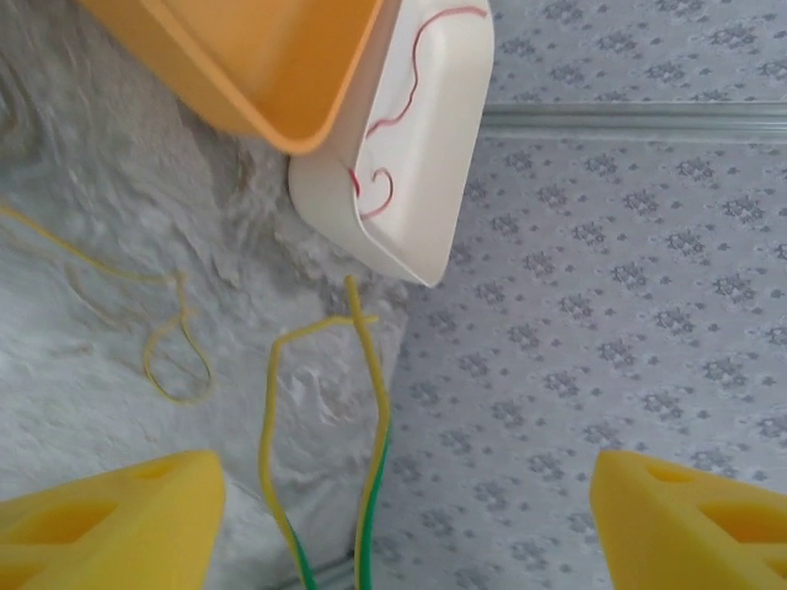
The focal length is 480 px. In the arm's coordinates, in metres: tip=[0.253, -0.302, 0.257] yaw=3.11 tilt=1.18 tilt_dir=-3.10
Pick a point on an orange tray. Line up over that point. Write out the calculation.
Orange tray: at (263, 66)
Where the gripper would land: left of the image
Offset right in the image ≈ 0.256 m
Offset up in the image ≈ 0.095 m
Image right, in the arm's axes = (cos(yaw), sin(yaw)) = (cos(3.11), sin(3.11)) = (-1.000, 0.032)
Image up, in the arm's axes = (-sin(yaw), cos(yaw)) = (-0.032, -1.000)
Move = offset right × image right + offset up × image up = 0.256 × (-1.000, 0.032) + 0.095 × (-0.032, -1.000) = (-0.259, -0.087) m
New position = tip + move = (0.253, -0.302) + (-0.259, -0.087) = (-0.006, -0.389) m
Length of the move = √((-0.259)² + (-0.087)²) = 0.273 m
Lined up already (within 0.02 m)? 0.273 ≥ 0.02, so no
